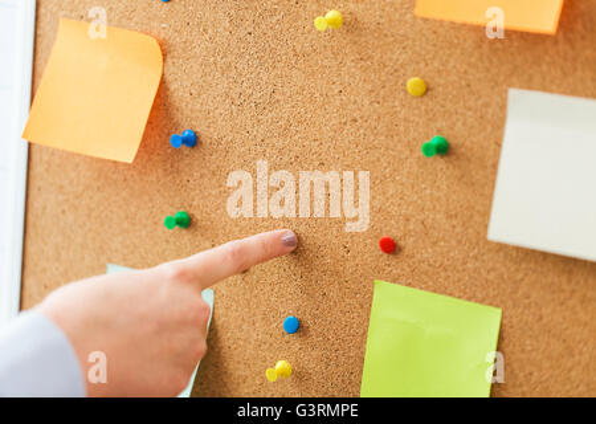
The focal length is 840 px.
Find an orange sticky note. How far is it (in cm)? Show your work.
Position in the image: (96, 92)
Edge pixels: (61, 147), (134, 32)
Span in pixels = sqrt((134 - 61)^2 + (147 - 32)^2) = 136 px
True span ≈ 8.6 cm
Depth = focal length * true span / span in pixels = 840 * 8.6 / 136 = 53.1 cm
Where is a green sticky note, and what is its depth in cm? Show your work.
Position in the image: (428, 345)
Edge pixels: (367, 341), (496, 350)
Span in pixels = sqrt((496 - 367)^2 + (350 - 341)^2) = 129 px
True span ≈ 6.9 cm
Depth = focal length * true span / span in pixels = 840 * 6.9 / 129 = 44.9 cm
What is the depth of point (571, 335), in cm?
41.7
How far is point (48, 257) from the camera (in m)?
0.58
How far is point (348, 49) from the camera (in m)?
0.45
